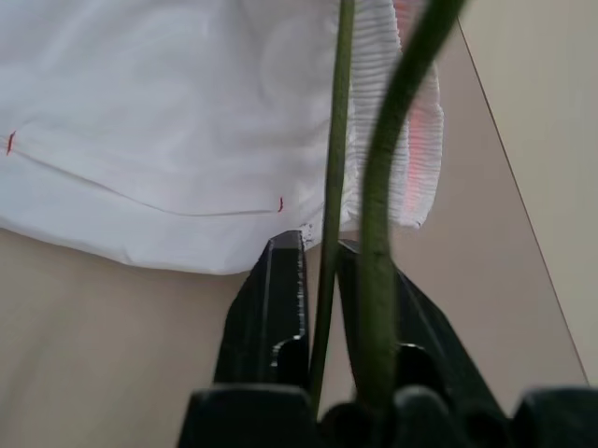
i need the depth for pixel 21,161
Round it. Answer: Depth: 0.15 m.
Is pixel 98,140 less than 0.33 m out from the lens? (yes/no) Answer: Yes.
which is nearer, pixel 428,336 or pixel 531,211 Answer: That would be pixel 428,336.
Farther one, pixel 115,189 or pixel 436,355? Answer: I'd go with pixel 115,189.
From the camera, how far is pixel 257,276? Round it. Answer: It's roughly 0.07 m from the lens.
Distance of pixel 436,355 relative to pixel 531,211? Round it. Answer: Estimated: 0.31 m.
